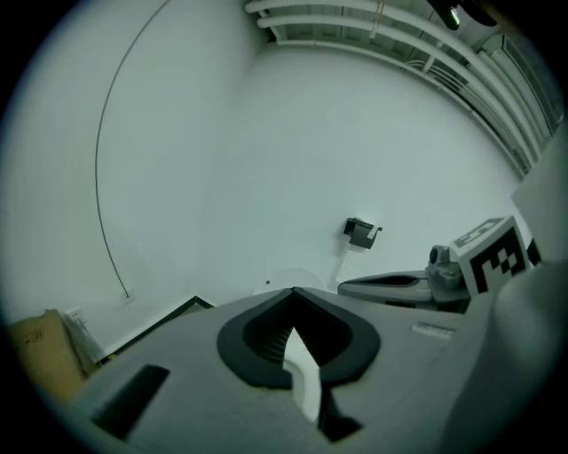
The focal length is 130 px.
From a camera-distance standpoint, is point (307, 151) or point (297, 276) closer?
point (297, 276)

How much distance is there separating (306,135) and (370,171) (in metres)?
0.44

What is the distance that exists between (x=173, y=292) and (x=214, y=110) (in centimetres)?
134.5

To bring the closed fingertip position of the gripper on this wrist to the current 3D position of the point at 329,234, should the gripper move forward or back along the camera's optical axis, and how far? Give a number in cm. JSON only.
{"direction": "forward", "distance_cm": 64.8}

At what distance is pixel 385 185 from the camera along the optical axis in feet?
2.17

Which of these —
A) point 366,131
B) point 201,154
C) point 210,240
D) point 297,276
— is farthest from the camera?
point 210,240

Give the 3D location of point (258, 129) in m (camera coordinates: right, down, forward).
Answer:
(-0.183, -0.638, 0.769)

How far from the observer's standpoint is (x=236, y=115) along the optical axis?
786 millimetres

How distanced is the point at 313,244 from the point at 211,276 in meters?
0.83

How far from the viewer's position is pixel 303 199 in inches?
30.11

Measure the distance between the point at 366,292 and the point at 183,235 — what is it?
1.05 meters

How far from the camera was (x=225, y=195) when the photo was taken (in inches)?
33.77

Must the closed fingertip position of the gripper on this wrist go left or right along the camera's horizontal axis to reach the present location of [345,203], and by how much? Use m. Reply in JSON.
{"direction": "right", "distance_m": 0.331}

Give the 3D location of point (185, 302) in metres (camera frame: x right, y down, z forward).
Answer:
(-0.851, 0.657, 0.886)

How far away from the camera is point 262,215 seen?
2.696 feet

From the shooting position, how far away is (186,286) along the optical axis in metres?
0.90

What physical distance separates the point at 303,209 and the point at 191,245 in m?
0.87

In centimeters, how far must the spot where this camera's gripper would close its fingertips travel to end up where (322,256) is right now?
71.2

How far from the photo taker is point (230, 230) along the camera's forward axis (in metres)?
0.88

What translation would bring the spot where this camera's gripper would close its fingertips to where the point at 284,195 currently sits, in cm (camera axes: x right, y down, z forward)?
(-1.8, -23.3, 67.4)

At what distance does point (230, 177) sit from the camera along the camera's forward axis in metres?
0.84

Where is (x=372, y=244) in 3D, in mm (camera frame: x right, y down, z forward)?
(454, 99, 632)

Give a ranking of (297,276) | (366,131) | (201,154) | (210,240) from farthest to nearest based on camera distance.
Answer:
(210,240) → (201,154) → (366,131) → (297,276)

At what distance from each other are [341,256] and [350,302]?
0.75 meters

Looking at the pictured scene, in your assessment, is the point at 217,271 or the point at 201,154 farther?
the point at 217,271

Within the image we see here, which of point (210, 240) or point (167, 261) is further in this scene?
point (210, 240)

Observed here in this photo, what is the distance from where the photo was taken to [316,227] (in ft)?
2.52
